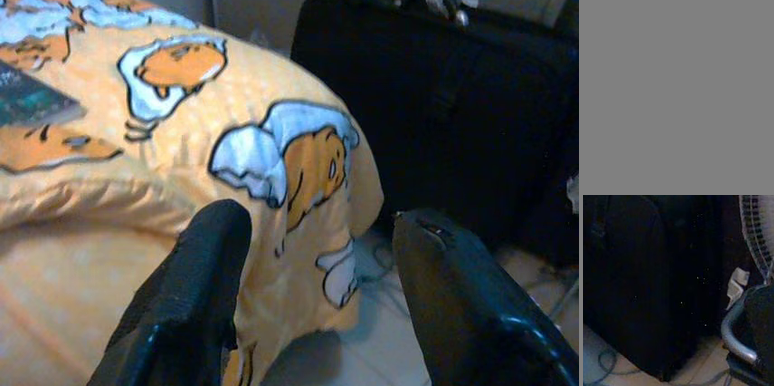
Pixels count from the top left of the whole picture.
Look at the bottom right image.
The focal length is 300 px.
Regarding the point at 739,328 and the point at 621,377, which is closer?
the point at 739,328

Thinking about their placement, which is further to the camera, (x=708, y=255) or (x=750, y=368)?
(x=708, y=255)

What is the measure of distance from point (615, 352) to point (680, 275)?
0.422 m

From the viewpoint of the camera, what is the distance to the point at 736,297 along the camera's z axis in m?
0.763

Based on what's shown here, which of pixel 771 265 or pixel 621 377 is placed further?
pixel 621 377

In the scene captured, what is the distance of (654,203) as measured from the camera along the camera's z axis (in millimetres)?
569

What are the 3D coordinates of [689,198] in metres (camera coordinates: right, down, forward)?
(0.022, -0.190, 0.617)

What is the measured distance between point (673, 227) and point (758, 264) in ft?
0.572

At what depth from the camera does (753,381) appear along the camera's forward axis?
482mm

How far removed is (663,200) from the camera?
22.75 inches

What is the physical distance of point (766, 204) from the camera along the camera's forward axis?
0.458 meters

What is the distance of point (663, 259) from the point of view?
612mm

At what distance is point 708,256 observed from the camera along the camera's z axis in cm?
72.3

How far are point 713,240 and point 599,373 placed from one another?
518 millimetres

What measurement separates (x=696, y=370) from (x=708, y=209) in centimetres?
48.1

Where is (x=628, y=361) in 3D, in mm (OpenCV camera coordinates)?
(-156, 219, 928)

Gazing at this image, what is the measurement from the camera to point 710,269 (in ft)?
2.496
